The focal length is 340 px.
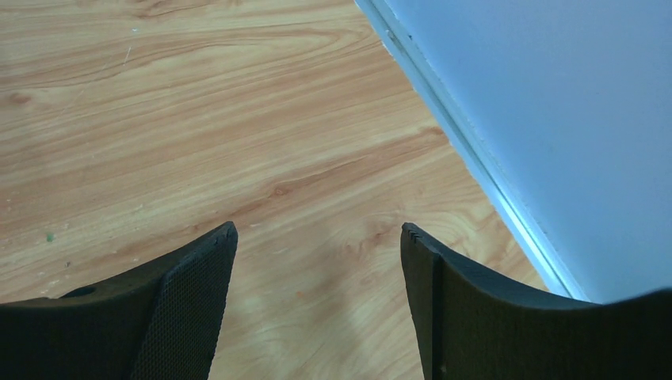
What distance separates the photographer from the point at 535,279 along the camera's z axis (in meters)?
0.249

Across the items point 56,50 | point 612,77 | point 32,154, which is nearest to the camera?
point 32,154

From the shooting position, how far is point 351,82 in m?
0.274

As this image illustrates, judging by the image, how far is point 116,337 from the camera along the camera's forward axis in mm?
66

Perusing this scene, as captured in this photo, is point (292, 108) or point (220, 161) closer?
point (220, 161)

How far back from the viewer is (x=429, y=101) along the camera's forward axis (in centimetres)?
32.1

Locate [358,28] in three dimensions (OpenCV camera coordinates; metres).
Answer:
(0.023, -0.142, 0.301)

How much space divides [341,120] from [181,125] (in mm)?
112

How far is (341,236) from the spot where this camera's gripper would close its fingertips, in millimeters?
73

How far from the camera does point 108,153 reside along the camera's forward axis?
200mm

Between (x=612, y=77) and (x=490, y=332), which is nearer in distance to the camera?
(x=490, y=332)

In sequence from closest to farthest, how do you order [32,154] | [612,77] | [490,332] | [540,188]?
1. [490,332]
2. [32,154]
3. [612,77]
4. [540,188]

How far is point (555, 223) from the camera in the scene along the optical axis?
1.038 feet

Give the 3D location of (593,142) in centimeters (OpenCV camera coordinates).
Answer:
(20.8, -3.7, 26.8)

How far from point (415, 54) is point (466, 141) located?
4.50 inches

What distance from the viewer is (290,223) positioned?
214 millimetres

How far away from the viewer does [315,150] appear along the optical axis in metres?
0.240

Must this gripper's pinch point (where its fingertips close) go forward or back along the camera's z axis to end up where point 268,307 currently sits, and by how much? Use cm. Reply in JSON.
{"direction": "forward", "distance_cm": 4.2}

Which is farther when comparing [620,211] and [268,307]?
[620,211]

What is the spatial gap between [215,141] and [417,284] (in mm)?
160

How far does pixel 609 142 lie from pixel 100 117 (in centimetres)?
36.0

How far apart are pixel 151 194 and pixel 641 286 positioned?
37.6 cm

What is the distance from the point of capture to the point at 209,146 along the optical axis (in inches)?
8.61

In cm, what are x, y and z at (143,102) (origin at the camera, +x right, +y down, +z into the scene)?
(-12.2, -5.5, 21.8)

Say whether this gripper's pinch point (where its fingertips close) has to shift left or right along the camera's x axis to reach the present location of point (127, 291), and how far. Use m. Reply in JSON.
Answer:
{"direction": "left", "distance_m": 0.039}

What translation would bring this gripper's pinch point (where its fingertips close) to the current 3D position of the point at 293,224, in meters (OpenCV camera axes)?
(-0.019, 0.003, 0.065)

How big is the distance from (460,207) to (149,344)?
22.6cm
